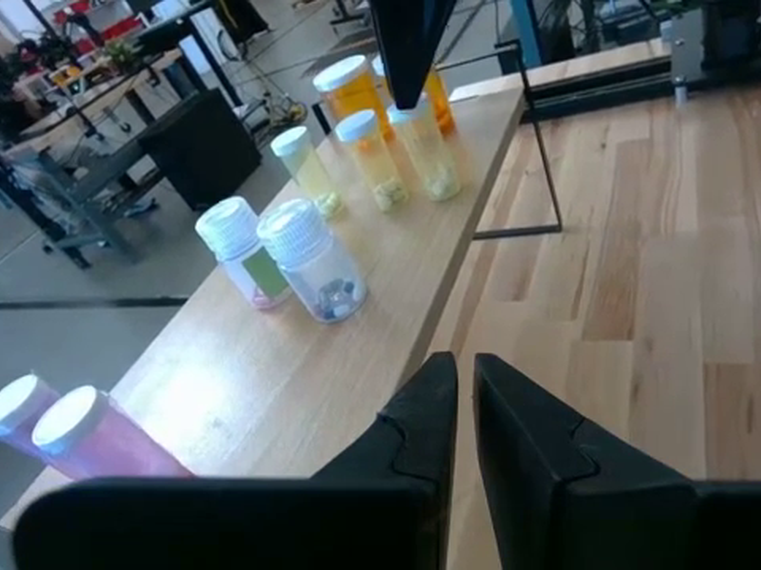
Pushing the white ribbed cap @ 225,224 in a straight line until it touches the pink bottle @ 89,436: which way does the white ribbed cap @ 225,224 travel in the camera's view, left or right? left
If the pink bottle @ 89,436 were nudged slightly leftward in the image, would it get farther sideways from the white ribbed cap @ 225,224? yes
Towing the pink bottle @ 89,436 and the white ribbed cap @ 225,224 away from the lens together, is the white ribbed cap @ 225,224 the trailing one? no
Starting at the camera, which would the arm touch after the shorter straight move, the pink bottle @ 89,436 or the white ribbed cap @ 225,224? the pink bottle
